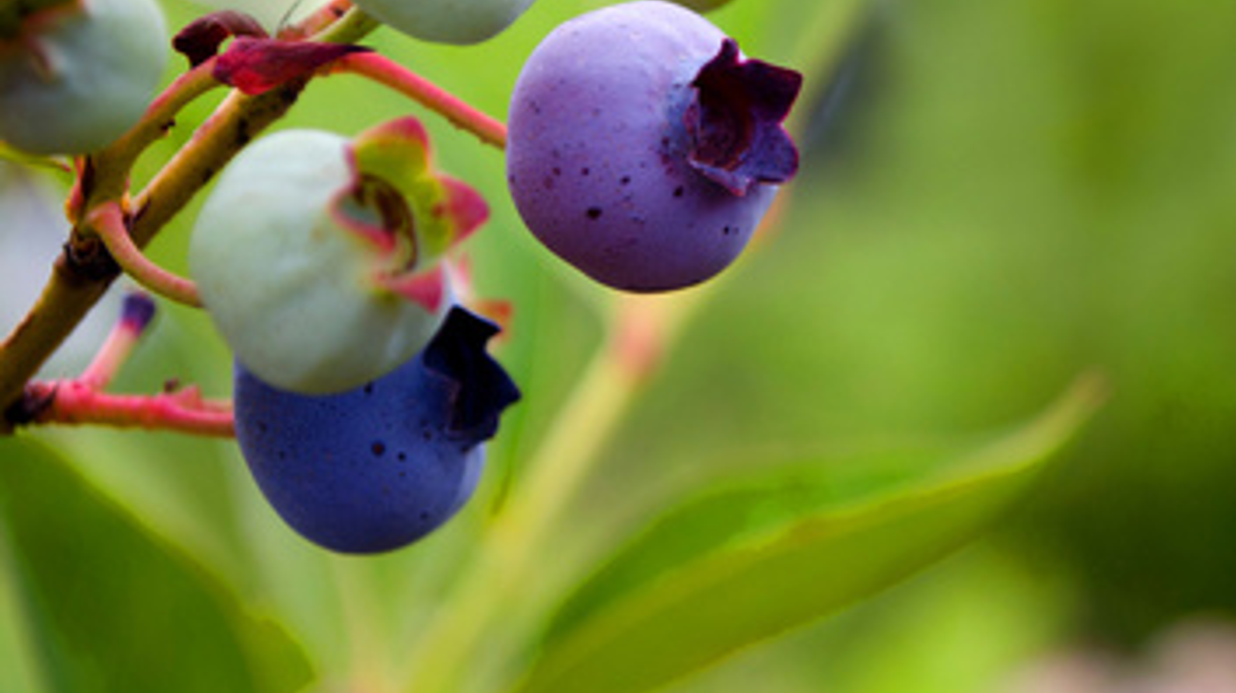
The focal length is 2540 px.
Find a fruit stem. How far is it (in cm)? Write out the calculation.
Position in the image: (124, 411)
Edge pixels: (22, 400), (229, 418)
Span in pixels = sqrt((229 - 22)^2 + (418 - 400)^2) = 208 px
Real span ≈ 1.1 cm
Depth = focal length * real span / span in pixels = 2540 * 1.1 / 208 = 13.4 cm
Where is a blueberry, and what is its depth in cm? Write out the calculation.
Position in the image: (330, 253)
Edge pixels: (229, 344), (432, 162)
Span in pixels = sqrt((432 - 229)^2 + (344 - 162)^2) = 273 px
Real span ≈ 1.2 cm
Depth = focal length * real span / span in pixels = 2540 * 1.2 / 273 = 11.2 cm
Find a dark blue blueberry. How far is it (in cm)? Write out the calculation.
Position in the image: (379, 442)
Edge pixels: (264, 491), (516, 386)
Span in pixels = sqrt((516 - 264)^2 + (491 - 386)^2) = 273 px
Real span ≈ 1.5 cm
Depth = focal length * real span / span in pixels = 2540 * 1.5 / 273 = 14.0 cm
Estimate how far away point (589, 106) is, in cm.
12.8
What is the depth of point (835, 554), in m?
0.16
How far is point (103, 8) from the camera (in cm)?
11.3
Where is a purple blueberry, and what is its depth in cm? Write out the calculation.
Position in the image: (646, 145)
Edge pixels: (509, 124), (796, 166)
Span in pixels = sqrt((796 - 509)^2 + (166 - 124)^2) = 290 px
Real span ≈ 1.5 cm
Depth = focal length * real span / span in pixels = 2540 * 1.5 / 290 = 13.1 cm
